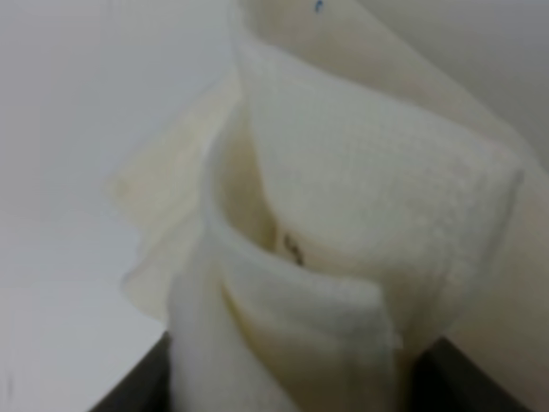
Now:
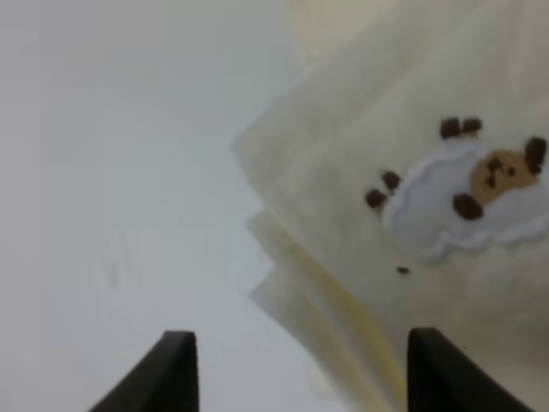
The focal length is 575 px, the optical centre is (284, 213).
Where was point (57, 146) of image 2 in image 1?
out of view
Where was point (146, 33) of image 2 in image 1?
[6, 158]
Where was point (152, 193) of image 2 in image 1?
[31, 301]
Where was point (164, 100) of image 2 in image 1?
[29, 216]
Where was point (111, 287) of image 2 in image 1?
[9, 390]
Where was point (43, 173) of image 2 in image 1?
out of view
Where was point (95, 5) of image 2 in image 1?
out of view
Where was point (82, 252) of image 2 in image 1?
out of view
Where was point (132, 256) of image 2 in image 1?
[22, 360]
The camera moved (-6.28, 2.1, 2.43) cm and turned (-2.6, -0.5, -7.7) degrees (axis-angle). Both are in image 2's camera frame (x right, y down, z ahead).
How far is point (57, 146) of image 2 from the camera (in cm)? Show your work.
Match in image 1: out of view, so can't triangulate
Estimated depth ~ 28.2 cm
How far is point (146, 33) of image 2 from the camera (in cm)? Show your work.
Match in image 1: (6, 158)
Lens distortion: small
Corrected for the turn = (6, 158) rotated by (2.6, 0.5, 7.7) degrees = (22, 95)
Shift in x = 22 - 146 = -124 px
Pixels from centre = 22 - 284 = -262 px
Depth = (focal length * move right - pixels from centre * move ahead) / shift = (575 * (-6.28) - (-262) * 2.43) / (-124) = (-3611 - (-636.66)) / (-124) = -2974.34 / (-124) = 24.0 cm
